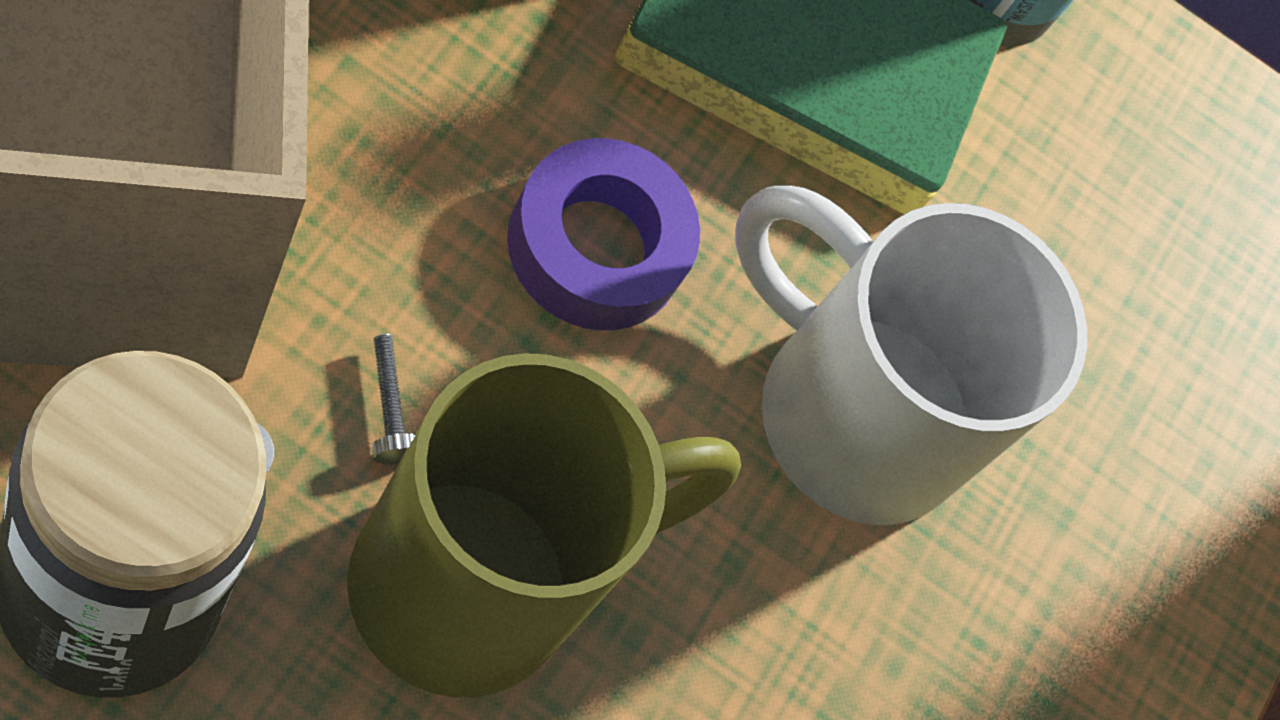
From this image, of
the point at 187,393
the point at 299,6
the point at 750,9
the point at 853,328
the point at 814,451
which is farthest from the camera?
the point at 750,9

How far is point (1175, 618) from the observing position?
75.5 cm

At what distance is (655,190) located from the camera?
0.74 meters

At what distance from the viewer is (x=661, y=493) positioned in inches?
24.08

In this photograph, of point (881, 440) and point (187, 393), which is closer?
point (187, 393)

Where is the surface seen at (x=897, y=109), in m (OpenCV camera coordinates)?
(0.083, -0.081, 0.770)

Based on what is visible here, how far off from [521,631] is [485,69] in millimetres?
217

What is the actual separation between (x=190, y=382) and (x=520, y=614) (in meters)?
0.10

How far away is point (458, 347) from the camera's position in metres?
0.72

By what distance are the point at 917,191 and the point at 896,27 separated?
0.06 m

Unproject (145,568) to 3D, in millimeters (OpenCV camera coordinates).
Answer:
(-115, 49, 555)

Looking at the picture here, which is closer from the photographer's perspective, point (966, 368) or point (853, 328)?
point (853, 328)

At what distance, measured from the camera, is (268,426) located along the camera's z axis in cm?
69.4

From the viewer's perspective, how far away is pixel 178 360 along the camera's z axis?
1.890 feet

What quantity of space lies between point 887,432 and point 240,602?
0.623 ft

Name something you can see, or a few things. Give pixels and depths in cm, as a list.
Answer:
- jar (128, 522): 55.7 cm
- bolt (390, 405): 69.7 cm

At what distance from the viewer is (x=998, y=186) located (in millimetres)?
800

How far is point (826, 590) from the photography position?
2.377 ft
